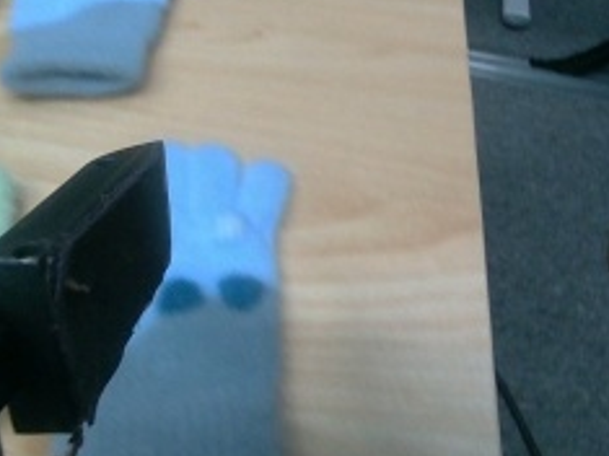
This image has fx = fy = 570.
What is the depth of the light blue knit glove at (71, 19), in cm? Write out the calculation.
Real size ≈ 7.1 cm
Opposite edges: (11, 19), (161, 19)
Size in pixels = 161 − 11 = 150 px
Depth = focal length × real size ÷ size in pixels = 570 × 7.1 ÷ 150 = 27.0 cm
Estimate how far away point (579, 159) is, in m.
1.141
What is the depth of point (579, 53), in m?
1.297
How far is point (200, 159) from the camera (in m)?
0.216
